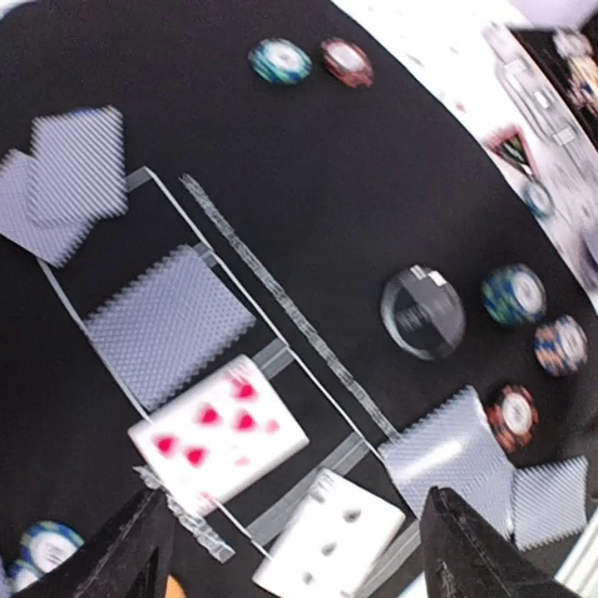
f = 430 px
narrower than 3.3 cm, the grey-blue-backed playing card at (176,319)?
nope
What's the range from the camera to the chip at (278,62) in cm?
roughly 30.6 cm
